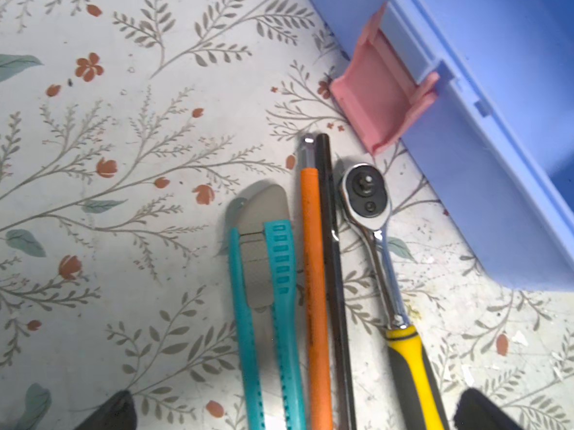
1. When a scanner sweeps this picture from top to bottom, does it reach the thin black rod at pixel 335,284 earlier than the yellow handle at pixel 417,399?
yes
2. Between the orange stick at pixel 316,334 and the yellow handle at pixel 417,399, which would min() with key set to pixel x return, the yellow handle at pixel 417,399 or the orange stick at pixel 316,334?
the orange stick
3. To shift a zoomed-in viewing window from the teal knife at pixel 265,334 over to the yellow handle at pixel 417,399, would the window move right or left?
right
